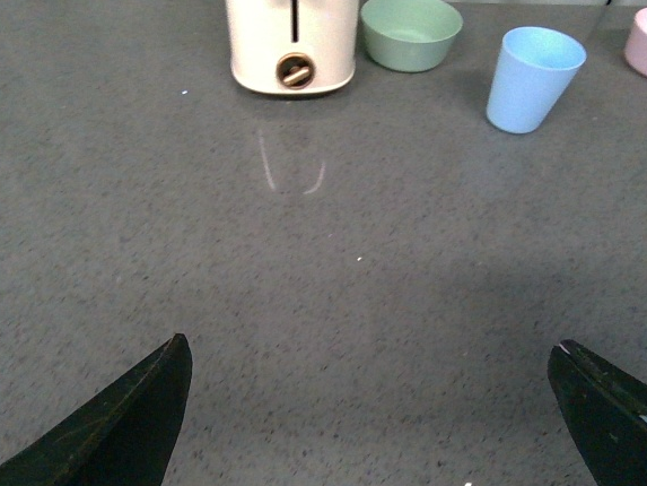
(1) Where along the depth axis is the spot at (16, 254), counting from the camera?
a) 0.165 m
b) 0.777 m
c) 0.076 m
d) 0.358 m
Solution: d)
(2) Based on this photo, what's the distance between the spot at (281, 149) and the spot at (150, 277)?
a) 0.179 m
b) 0.026 m
c) 0.050 m
d) 0.095 m
Solution: a)
(3) For this image, determine the depth of the spot at (479, 261).
a) 0.370 m
b) 0.913 m
c) 0.235 m
d) 0.581 m
Solution: a)
(4) The spot at (525, 157) — depth?
a) 0.455 m
b) 0.987 m
Solution: a)
(5) What's the length of the vector from the spot at (525, 157) to the spot at (479, 261)?
a) 0.233 m
b) 0.153 m
Solution: b)
(6) Which of the spot at (150, 277) and the spot at (640, 479) is at the front, depth-wise?
a) the spot at (640, 479)
b) the spot at (150, 277)
Solution: a)
